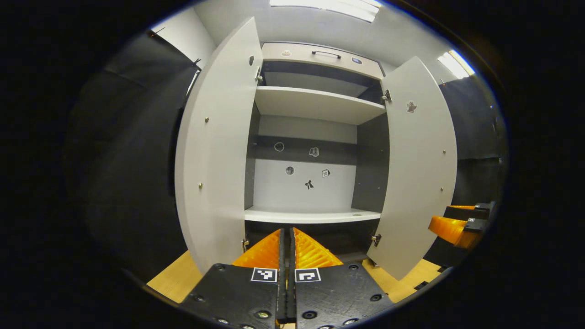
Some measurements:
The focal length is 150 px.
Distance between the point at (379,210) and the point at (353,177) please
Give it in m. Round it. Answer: 0.23m.
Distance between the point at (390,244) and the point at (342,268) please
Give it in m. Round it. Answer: 0.46m.
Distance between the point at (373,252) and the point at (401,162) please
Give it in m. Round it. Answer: 0.39m.
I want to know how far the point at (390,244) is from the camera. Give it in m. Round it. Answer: 0.34m.
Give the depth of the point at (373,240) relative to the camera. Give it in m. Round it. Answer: 0.42m.
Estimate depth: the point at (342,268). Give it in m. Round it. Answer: 0.07m.
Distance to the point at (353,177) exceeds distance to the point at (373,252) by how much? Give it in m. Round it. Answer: 0.23m.
